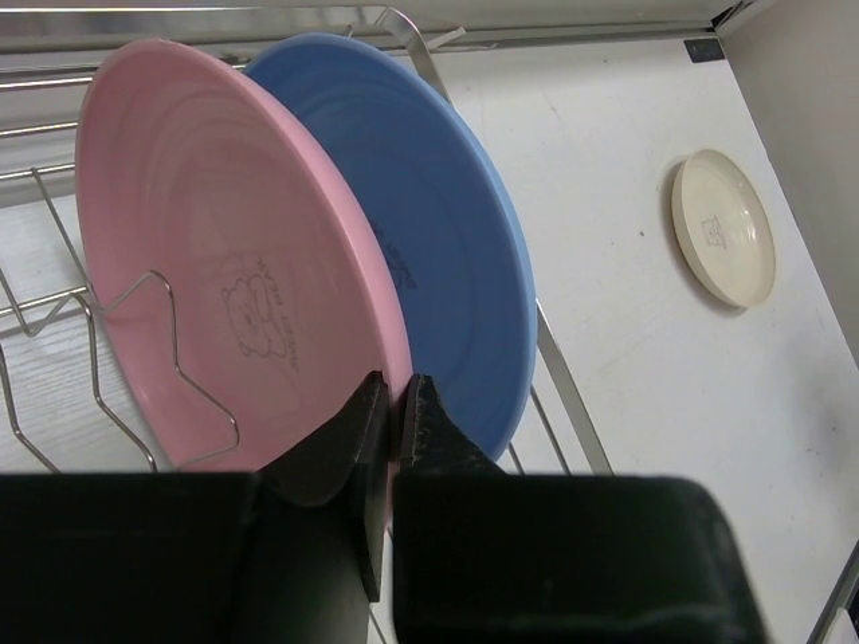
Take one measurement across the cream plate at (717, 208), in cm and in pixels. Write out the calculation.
Real size ≈ 19.8 cm
Edges: (697, 154), (748, 306)
Size in the image = √((748 − 697)² + (306 − 154)²) = 160 px
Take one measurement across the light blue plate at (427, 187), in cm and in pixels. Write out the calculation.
Real size ≈ 14.3 cm
Edges: (322, 34), (527, 396)
Size in the image = √((527 − 322)² + (396 − 34)²) = 416 px
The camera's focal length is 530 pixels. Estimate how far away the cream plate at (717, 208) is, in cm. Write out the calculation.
Depth = focal length × real size ÷ size in the image = 530 × 19.8 ÷ 160 = 65.6 cm
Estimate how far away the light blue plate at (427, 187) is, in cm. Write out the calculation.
Depth = focal length × real size ÷ size in the image = 530 × 14.3 ÷ 416 = 18.2 cm
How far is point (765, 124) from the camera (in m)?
0.83
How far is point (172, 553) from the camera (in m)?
0.03
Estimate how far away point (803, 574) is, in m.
0.59
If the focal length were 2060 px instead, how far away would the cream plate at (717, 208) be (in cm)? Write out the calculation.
Depth = focal length × real size ÷ size in the image = 2060 × 19.8 ÷ 160 = 254.9 cm
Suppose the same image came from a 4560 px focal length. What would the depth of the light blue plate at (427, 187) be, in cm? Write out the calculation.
Depth = focal length × real size ÷ size in the image = 4560 × 14.3 ÷ 416 = 156.8 cm
